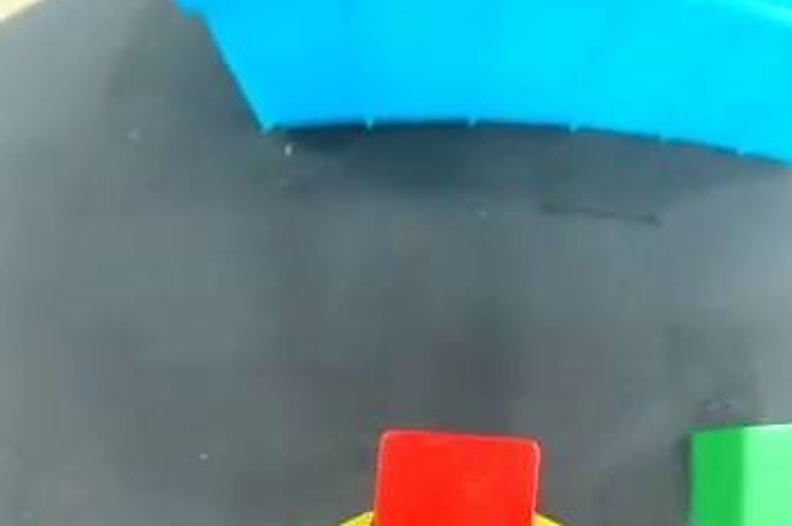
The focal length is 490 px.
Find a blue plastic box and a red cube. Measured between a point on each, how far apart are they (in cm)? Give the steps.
Blue plastic box: at (546, 21), depth ~ 10.5 cm
Red cube: at (456, 494), depth ~ 9.3 cm
Difference in the image plane ~ 11.5 cm
Depth difference = 10.5 - 9.3 = 1.2 cm
Distance = sqrt(difference in the image plane**2 + depth difference**2) = sqrt(11.5**2 + 1.2**2) = 11.6 cm
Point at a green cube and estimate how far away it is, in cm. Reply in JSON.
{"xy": [756, 481], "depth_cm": 10.3}
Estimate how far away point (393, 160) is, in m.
0.149
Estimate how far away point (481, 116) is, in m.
0.151
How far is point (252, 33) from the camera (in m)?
0.106
